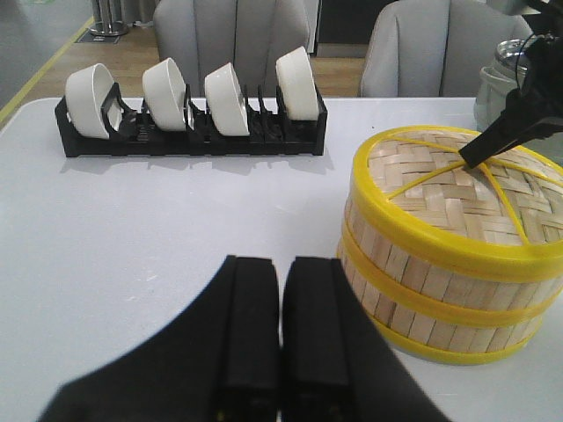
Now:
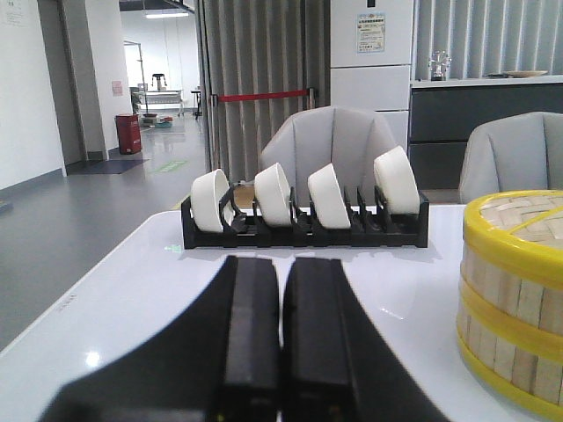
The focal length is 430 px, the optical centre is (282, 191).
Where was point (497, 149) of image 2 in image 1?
[402, 34]
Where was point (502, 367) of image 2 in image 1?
[368, 303]
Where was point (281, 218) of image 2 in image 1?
[175, 124]
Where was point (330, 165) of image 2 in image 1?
[228, 64]
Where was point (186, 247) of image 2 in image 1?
[68, 155]
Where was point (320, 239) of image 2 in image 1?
[218, 147]
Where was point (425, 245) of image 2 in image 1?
[320, 153]
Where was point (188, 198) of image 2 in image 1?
[63, 100]
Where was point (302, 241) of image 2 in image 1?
[199, 149]
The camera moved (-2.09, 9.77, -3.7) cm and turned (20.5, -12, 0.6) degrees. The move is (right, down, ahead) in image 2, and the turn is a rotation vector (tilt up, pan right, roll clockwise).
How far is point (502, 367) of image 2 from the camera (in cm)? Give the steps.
Match in image 1: (368, 303)
Lens distortion: small
Without the rotation = (368, 303) rotated by (-20.5, 12, -0.6) degrees = (498, 510)
Disparity in y = 510 − 367 = 143 px
Pixels from centre = 510 − 191 = 319 px
Depth = (focal length × move down − pixels from centre × move ahead) ÷ disparity = (430 × 9.77 − 319 × (-3.7)) ÷ 143 = (4201.1 − (-1180.3)) ÷ 143 = 5381.4 ÷ 143 = 37.6 cm
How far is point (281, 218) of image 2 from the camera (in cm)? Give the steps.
Match in image 1: (175, 124)
Lens distortion: small
Without the rotation = (175, 124) rotated by (-20.5, 12, -0.6) degrees = (268, 281)
Disparity in y = 281 − 218 = 63 px
Pixels from centre = 281 − 191 = 90 px
Depth = (focal length × move down − pixels from centre × move ahead) ÷ disparity = (430 × 9.77 − 90 × (-3.7)) ÷ 63 = (4201.1 − (-333)) ÷ 63 = 4534.1 ÷ 63 = 72.0 cm
